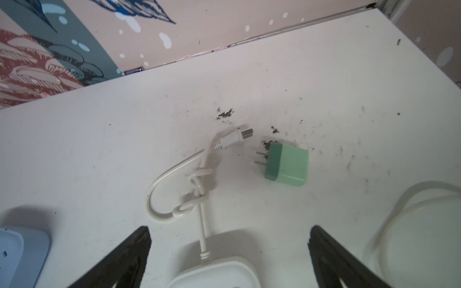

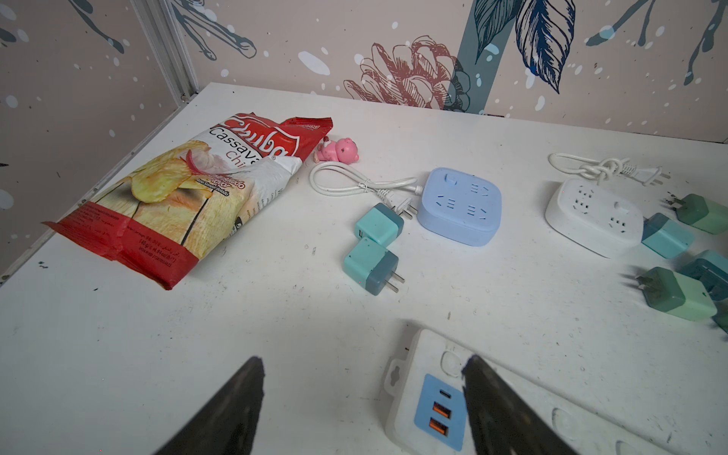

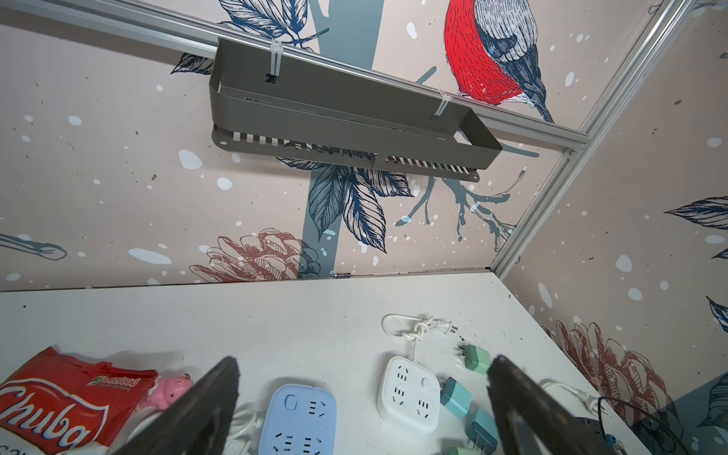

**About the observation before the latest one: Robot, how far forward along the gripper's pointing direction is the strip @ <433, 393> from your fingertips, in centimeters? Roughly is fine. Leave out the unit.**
5

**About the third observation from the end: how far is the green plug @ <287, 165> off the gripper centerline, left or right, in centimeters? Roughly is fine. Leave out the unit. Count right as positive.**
7

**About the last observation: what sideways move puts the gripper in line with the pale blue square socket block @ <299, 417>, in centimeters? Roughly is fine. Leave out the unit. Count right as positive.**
-8

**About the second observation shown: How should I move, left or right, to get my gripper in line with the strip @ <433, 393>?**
right

